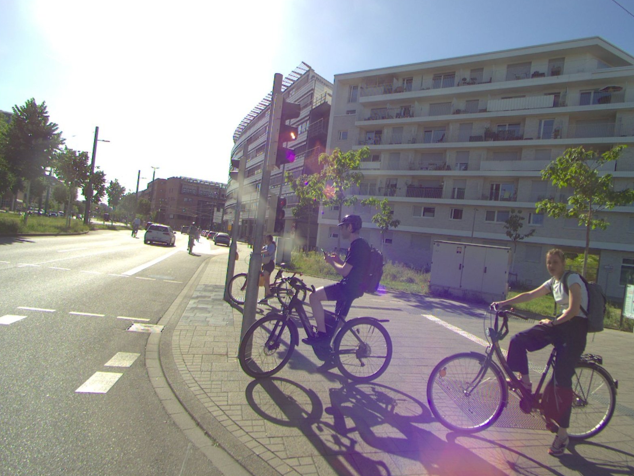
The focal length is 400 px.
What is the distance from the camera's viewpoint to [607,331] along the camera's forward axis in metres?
3.27

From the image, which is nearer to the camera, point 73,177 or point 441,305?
point 441,305

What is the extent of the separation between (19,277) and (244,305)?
15.8 ft

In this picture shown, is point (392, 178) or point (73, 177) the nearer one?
point (73, 177)

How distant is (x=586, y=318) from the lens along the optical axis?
10.9 ft

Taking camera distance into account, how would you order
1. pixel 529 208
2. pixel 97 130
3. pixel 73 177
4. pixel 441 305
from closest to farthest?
pixel 441 305
pixel 73 177
pixel 529 208
pixel 97 130

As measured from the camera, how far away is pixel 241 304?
876 centimetres

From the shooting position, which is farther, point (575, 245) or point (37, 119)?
point (575, 245)

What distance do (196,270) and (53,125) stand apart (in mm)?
13228

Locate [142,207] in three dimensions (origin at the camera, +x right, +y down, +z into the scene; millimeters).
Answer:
(-32264, -5321, 75747)

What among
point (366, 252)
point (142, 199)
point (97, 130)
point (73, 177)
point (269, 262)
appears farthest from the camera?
point (142, 199)

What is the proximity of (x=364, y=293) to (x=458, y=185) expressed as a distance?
125ft

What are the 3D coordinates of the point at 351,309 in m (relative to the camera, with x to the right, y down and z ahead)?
(0.41, 0.82, 4.71)

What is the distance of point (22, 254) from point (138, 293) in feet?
21.6

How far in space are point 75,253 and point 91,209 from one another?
105 feet

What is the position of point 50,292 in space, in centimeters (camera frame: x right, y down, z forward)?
(-500, 99, 776)

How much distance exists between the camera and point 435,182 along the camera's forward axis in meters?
41.5

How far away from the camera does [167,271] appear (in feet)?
45.2

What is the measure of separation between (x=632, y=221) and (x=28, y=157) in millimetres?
41711

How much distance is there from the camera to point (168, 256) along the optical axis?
66.9 ft

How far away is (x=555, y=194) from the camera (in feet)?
112

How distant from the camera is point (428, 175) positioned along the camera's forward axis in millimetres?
40678

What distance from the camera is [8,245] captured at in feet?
49.6
